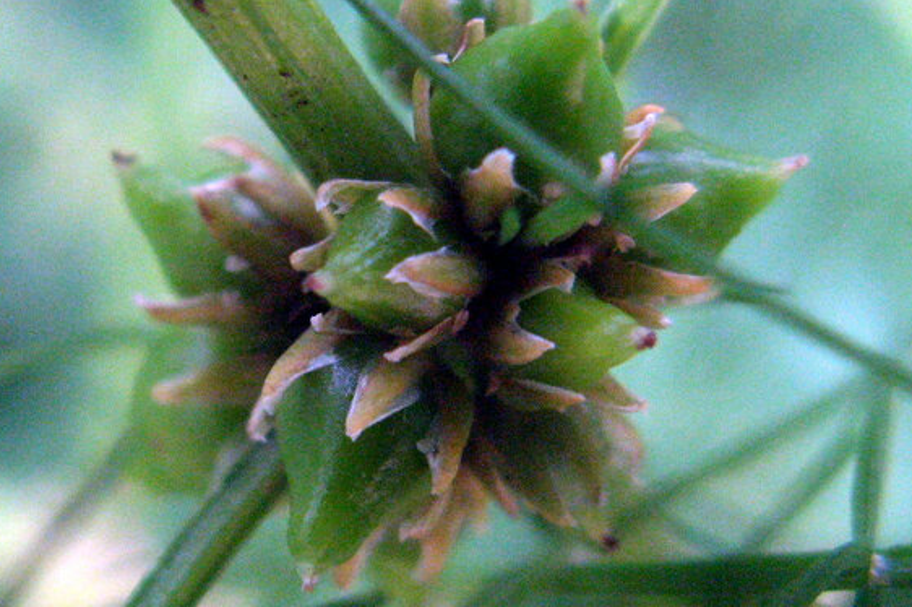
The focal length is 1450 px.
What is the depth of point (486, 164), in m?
0.025
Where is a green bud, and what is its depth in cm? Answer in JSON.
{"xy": [344, 463], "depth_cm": 2.6}
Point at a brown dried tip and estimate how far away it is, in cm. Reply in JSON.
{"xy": [489, 190], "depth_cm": 2.6}
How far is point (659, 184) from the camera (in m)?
0.026
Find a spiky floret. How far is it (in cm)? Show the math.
Pixel: (447, 276)
Edges: (291, 549), (593, 18)
Apparent size = √((593 - 291)² + (549 - 18)²) = 611 px
Actual size ≈ 1.1 cm
Depth = focal length × actual size / apparent size = 1450 × 1.1 / 611 = 2.6 cm
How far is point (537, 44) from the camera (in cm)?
2.5
